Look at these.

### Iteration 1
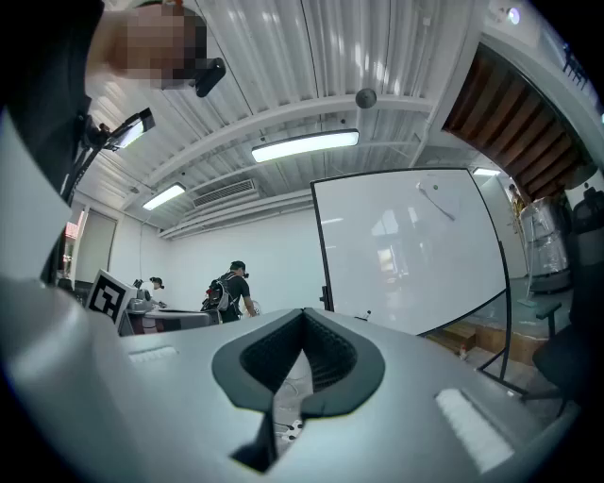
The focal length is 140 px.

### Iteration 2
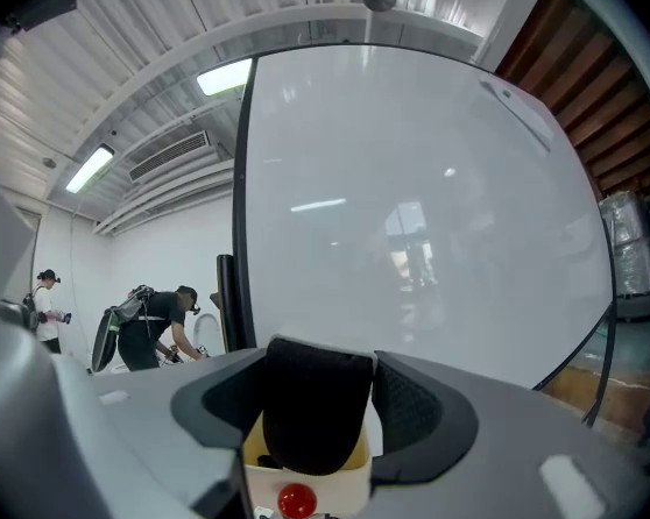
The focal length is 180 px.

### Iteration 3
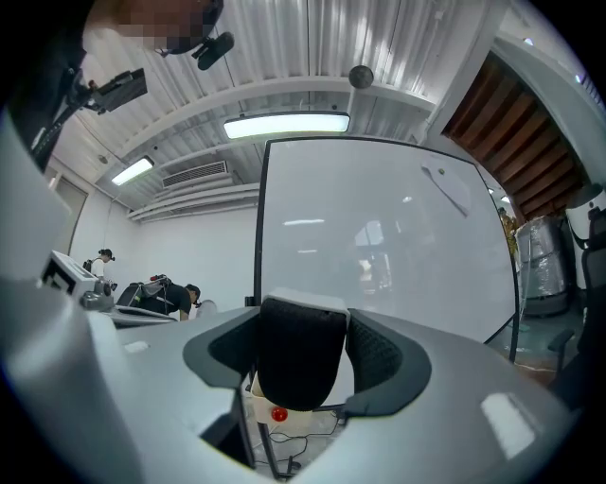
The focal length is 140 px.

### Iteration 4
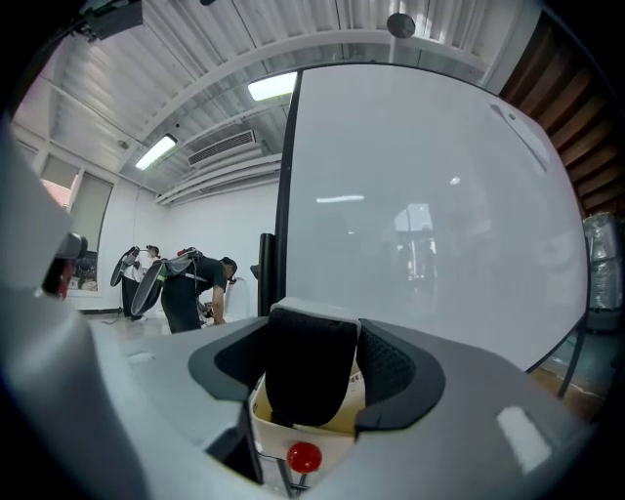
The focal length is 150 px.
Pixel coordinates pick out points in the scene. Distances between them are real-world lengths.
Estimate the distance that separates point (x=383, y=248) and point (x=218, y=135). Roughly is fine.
2.7 m
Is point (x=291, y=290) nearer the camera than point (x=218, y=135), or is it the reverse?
point (x=291, y=290)
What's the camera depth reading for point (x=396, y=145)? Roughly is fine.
0.2 m
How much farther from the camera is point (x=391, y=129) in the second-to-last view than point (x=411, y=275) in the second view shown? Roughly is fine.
1.2 m
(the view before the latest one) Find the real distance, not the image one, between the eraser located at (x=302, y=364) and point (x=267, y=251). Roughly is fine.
0.3 m
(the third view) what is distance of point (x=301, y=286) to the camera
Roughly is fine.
0.3 m
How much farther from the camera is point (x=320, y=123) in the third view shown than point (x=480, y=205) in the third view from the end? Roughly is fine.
0.9 m
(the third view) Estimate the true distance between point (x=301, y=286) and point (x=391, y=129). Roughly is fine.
2.2 m
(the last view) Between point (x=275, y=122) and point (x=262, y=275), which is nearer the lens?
point (x=262, y=275)
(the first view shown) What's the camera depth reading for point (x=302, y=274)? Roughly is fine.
2.4 m
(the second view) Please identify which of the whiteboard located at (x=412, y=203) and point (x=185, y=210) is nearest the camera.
the whiteboard located at (x=412, y=203)
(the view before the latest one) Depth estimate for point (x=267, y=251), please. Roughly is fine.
0.4 m
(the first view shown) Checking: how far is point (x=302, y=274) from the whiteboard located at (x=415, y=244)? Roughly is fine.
2.0 m
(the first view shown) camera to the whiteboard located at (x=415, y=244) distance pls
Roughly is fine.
0.6 m
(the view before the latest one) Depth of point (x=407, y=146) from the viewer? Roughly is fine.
0.5 m
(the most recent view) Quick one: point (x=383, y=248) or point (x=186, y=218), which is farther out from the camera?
point (x=186, y=218)
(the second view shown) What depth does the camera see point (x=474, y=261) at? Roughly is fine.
0.2 m
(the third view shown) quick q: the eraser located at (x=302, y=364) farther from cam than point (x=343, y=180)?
no
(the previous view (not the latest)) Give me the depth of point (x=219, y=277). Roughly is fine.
2.1 m
